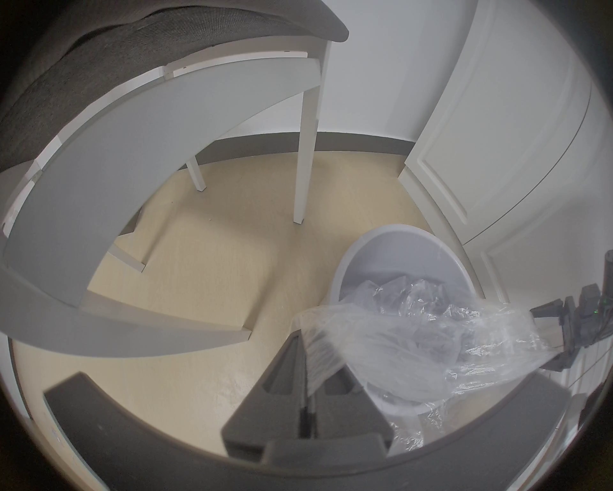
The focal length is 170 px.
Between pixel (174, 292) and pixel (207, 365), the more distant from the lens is pixel (174, 292).
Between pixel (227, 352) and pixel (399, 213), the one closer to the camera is pixel (227, 352).
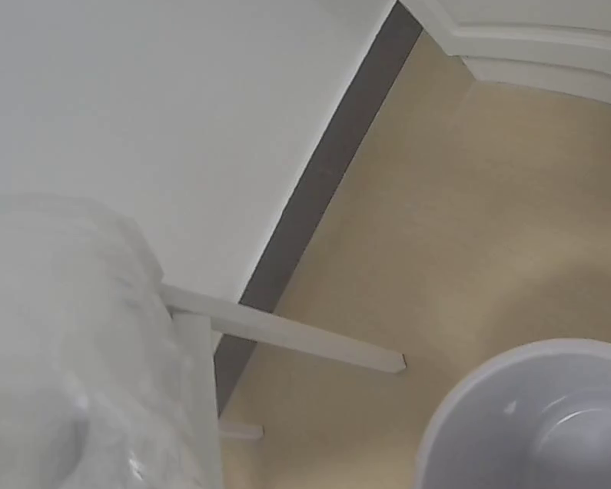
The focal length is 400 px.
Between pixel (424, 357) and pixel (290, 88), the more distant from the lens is pixel (290, 88).
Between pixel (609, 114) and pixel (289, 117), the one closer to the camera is pixel (609, 114).
